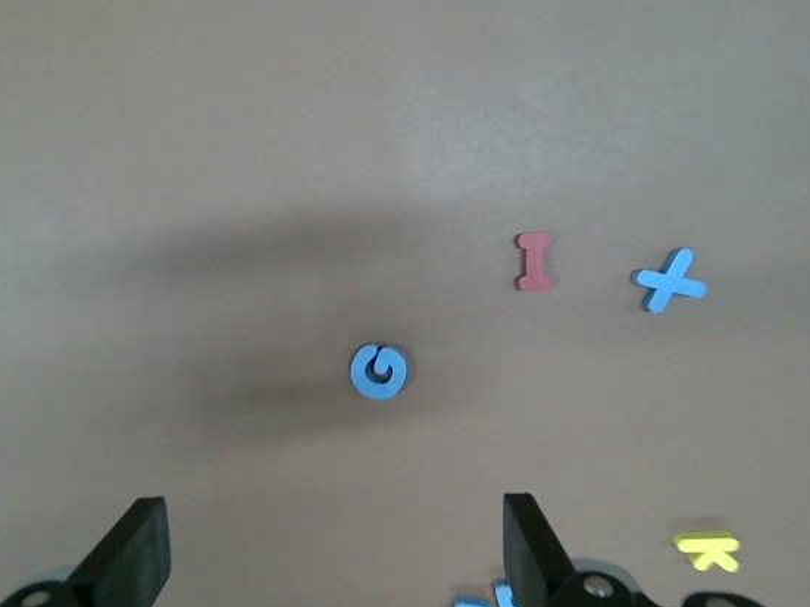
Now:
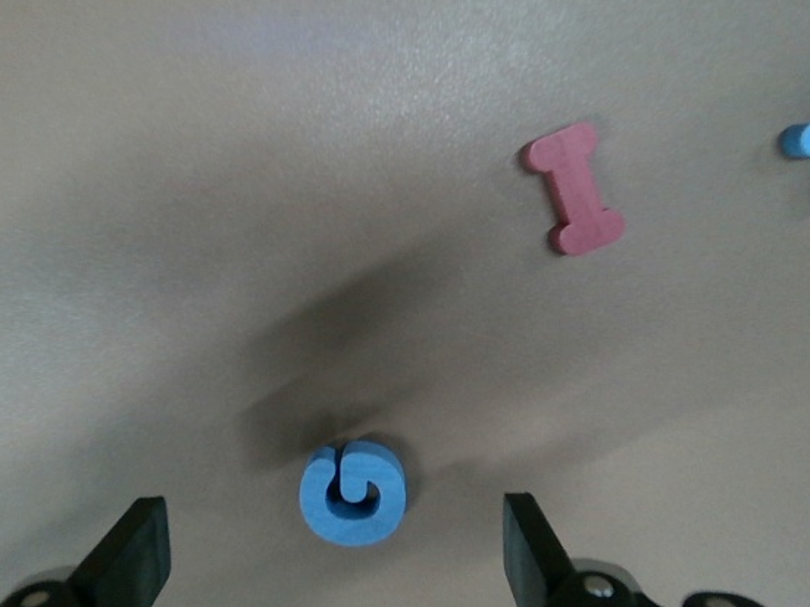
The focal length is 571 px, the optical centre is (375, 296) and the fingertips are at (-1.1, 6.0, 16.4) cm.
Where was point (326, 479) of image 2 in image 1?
[368, 356]
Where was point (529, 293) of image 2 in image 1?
[499, 301]
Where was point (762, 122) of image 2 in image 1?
[627, 262]
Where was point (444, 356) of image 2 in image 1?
[445, 312]
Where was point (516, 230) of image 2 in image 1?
[502, 270]
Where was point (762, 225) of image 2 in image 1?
[614, 309]
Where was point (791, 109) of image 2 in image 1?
[642, 261]
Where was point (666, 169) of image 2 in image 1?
[578, 267]
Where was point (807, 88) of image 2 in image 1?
[651, 253]
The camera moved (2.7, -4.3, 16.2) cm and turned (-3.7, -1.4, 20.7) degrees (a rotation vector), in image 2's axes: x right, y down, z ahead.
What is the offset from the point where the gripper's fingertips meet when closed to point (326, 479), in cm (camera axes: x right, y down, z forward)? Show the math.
In image 1: (368, 356)
Lens distortion: small
With the camera's turn undone = (368, 356) rotated by (3.7, 1.4, -20.7) degrees = (397, 316)
Disparity in y = 316 - 479 = -163 px
Pixels from centre = 316 - 296 = 20 px
Depth = (focal length * move down - pixels from centre * move ahead) / disparity = (571 * (-4.3) - 20 * 16.2) / (-163) = (-2455.3 - 324) / (-163) = -2779.3 / (-163) = 17.1 cm
Right of the camera = (x - centre x) * depth / focal length = (326 - 375) * 17.1 / 571 = -1.5 cm
Down from the camera = (y - centre y) * depth / focal length = (479 - 296) * 17.1 / 571 = 5.5 cm
From the fingertips = (right, down, depth) - fingertips = (-1.5, 5.5, 17.1) - (-1.1, 6.0, 16.4) = (-0.4, -0.5, 0.7) cm
Would closing now pinch that exact spot? maybe
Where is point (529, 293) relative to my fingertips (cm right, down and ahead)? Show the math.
In image 1: (499, 301)
Lens distortion: small
With the camera's turn undone = (499, 301) rotated by (3.7, 1.4, -20.7) degrees = (501, 218)
Disparity in y = 218 - 293 = -75 px
Pixels from centre = 218 - 296 = -78 px
Depth = (focal length * move down - pixels from centre * move ahead) / disparity = (571 * (-4.3) - (-78) * 16.2) / (-75) = (-2455.3 - (-1263.6)) / (-75) = -1191.7 / (-75) = 15.9 cm
Right of the camera = (x - centre x) * depth / focal length = (529 - 375) * 15.9 / 571 = 4.3 cm
Down from the camera = (y - centre y) * depth / focal length = (293 - 296) * 15.9 / 571 = -0.1 cm
From the fingertips = (right, down, depth) - fingertips = (4.3, -0.1, 15.9) - (-1.1, 6.0, 16.4) = (5.4, -6.1, -0.5) cm
Would closing now pinch that exact spot? no
